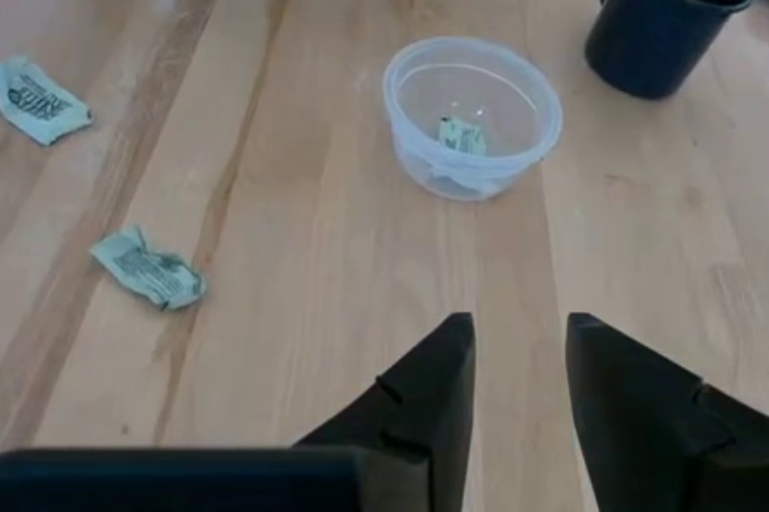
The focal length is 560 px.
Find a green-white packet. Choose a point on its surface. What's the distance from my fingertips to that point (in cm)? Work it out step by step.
Where the fingertips would meet: pixel (518, 335), depth ≈ 10.9 cm
Green-white packet: pixel (152, 271), depth ≈ 26.5 cm
Ahead = object depth - fingertip depth = 26.5 - 10.9 = 15.6 cm
Right of the fingertips ≈ -15.9 cm
Down from the fingertips ≈ -0.4 cm
Straight-line distance = √(ahead² + right² + down²) = √(15.6² + (-15.9)² + (-0.4)²) = 22.3 cm
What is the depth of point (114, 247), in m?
0.266
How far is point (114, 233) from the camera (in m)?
0.270
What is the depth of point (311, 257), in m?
0.296
